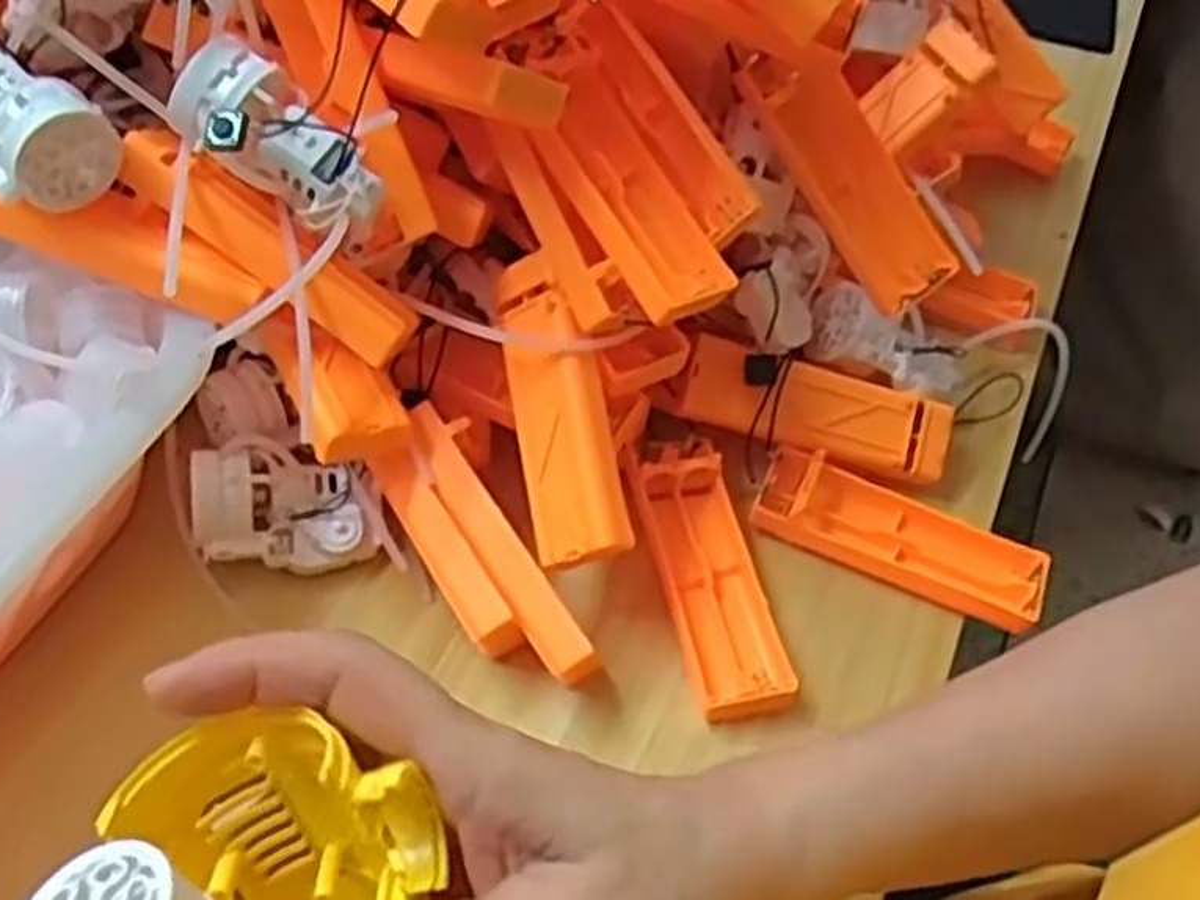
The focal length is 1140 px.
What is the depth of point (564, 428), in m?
0.376
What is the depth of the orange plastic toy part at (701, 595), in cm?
41.3
